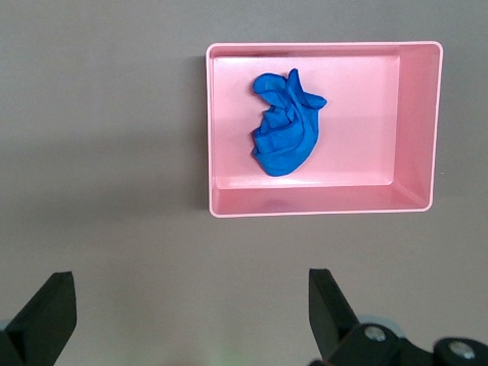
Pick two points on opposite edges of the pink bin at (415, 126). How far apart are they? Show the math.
Physical size ≈ 33.2 cm
Opposite edges: (208, 131), (436, 126)
Size in the image = √((436 − 208)² + (131 − 126)²) = 228 px
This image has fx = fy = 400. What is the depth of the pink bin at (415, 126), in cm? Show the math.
Distance = focal length × physical size / size in the image = 400 × 33.2 / 228 = 58.2 cm
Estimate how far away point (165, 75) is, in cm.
62.2
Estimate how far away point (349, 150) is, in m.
0.65
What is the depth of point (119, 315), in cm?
68.5
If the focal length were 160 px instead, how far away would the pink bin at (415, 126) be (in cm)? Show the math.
Distance = focal length × physical size / size in the image = 160 × 33.2 / 228 = 23.3 cm
